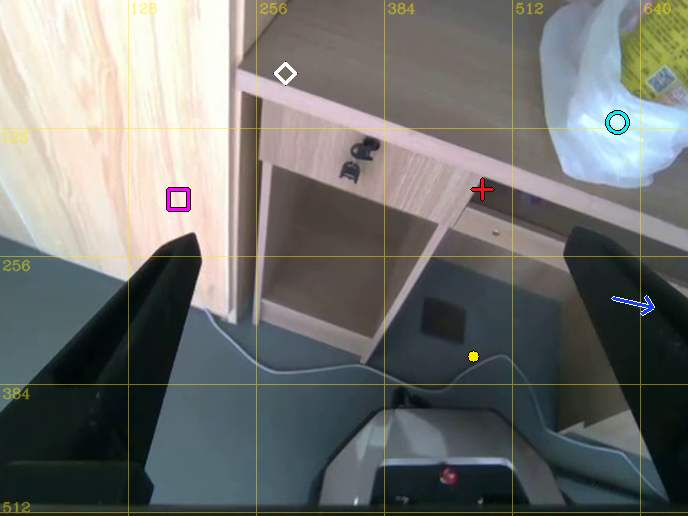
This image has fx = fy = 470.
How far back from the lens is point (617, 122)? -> around 46.8 cm
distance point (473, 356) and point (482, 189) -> around 57.0 cm
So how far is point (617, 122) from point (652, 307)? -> around 44.5 cm
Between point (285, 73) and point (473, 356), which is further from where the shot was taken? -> point (473, 356)
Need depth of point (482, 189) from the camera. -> around 61.0 cm
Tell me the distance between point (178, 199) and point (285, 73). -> around 28.4 cm
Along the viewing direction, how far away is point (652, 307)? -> around 9.9 cm
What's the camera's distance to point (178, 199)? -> around 70.5 cm
